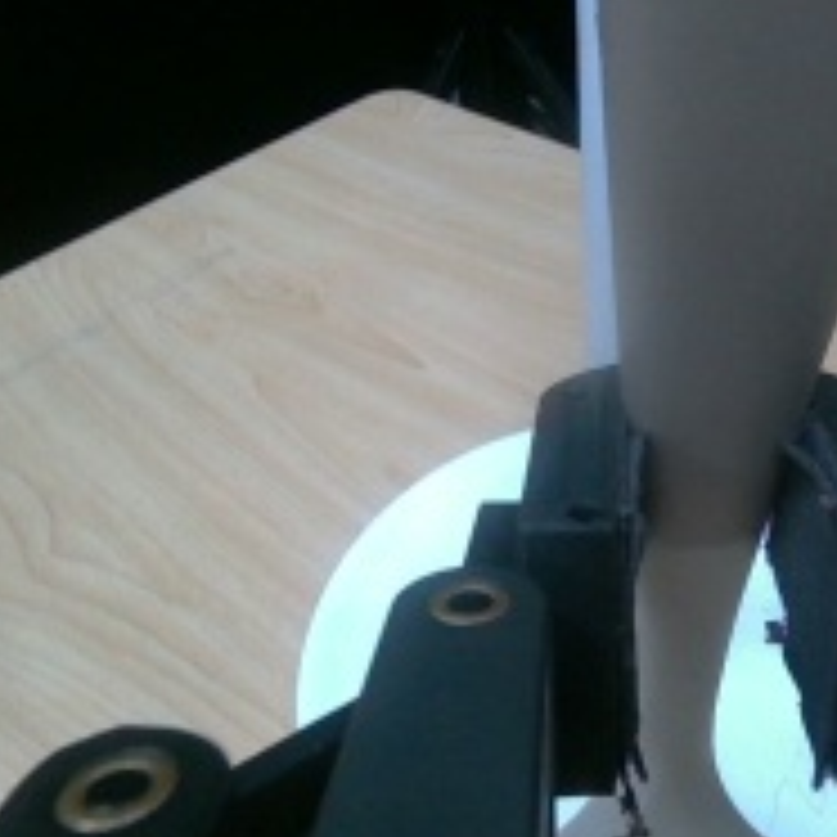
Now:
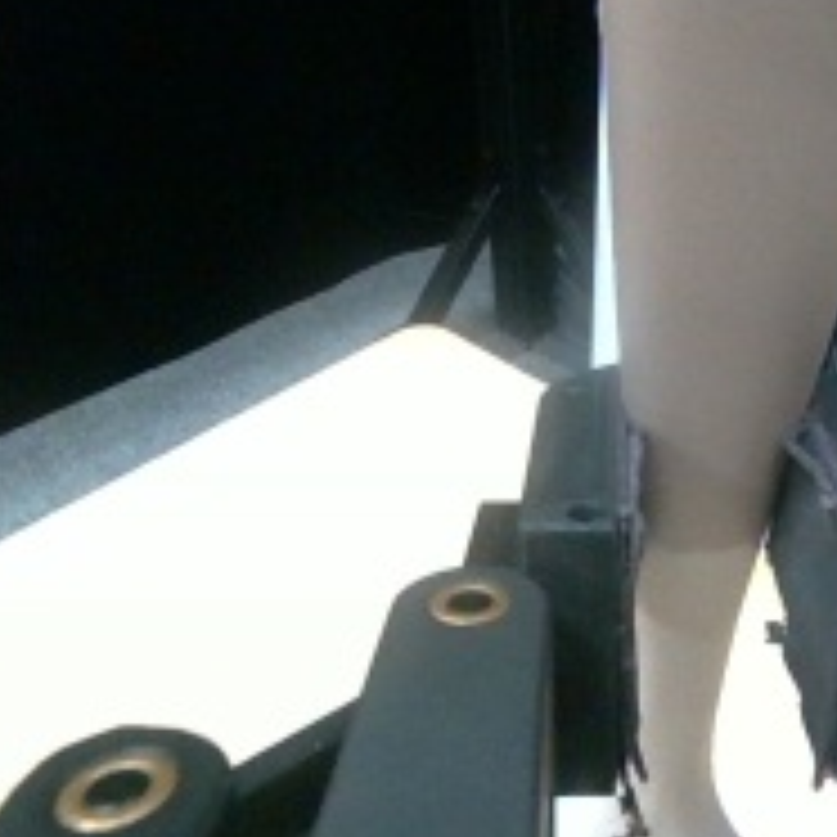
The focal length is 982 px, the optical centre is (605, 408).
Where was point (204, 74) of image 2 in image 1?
out of view
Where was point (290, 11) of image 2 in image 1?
out of view
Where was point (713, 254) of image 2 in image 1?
moved
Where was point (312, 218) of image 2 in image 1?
[272, 77]
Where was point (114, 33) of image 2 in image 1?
out of view
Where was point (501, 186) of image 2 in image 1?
[467, 31]
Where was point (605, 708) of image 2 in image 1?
on the gripper
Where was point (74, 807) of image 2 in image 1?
on the gripper
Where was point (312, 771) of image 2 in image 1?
on the gripper
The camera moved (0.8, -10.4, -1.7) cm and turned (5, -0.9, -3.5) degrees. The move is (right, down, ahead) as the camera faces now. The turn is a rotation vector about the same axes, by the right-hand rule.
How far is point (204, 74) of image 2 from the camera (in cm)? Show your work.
Match in image 1: out of view, so can't triangulate
Estimated depth ~ 138.1 cm
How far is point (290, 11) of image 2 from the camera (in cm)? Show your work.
Match in image 1: out of view, so can't triangulate
Estimated depth ~ 142.7 cm
